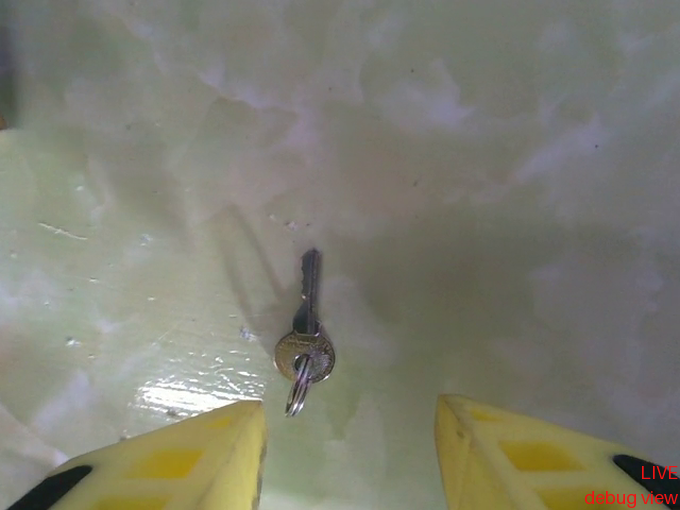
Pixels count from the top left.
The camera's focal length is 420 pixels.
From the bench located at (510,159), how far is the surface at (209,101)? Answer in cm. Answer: 8.0
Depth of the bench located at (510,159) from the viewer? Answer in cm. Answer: 9.8
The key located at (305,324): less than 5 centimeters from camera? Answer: No.
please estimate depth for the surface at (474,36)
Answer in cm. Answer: 9.9
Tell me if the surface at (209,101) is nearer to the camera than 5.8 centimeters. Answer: No.
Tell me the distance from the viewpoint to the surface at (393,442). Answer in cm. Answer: 10.5
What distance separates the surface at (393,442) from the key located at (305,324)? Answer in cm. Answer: 3.7
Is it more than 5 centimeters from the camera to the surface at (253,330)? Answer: Yes.
